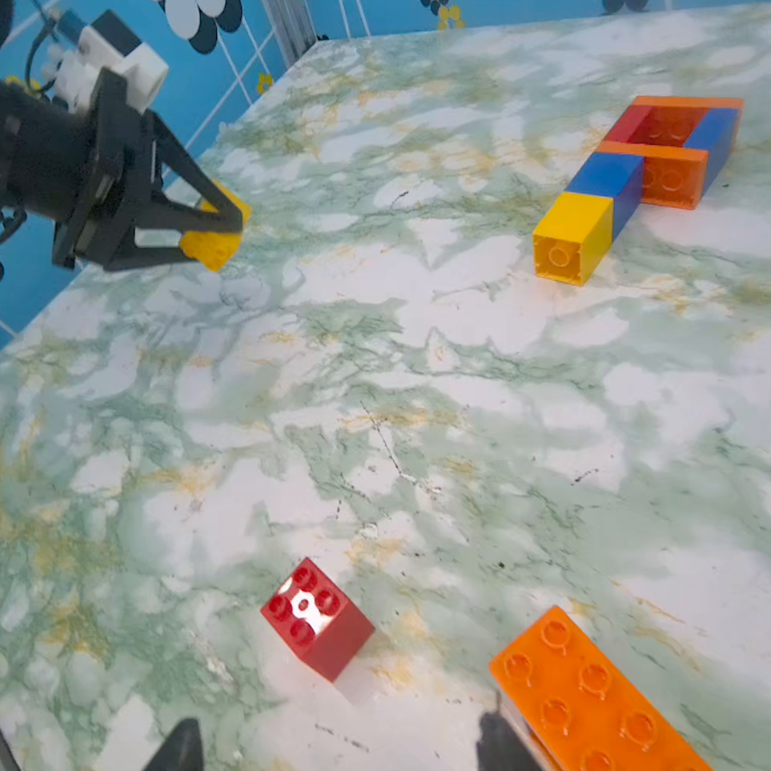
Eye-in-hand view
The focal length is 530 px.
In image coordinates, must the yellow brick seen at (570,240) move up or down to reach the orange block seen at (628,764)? Down
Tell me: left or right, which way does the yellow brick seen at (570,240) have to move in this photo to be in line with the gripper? Left
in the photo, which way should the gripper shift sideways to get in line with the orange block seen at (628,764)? Right
